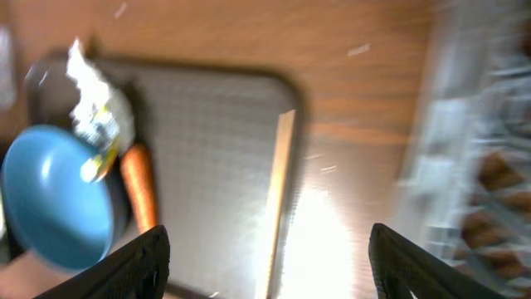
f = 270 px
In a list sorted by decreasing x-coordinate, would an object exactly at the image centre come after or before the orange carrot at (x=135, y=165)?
Before
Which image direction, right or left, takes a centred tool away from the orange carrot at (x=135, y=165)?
Right
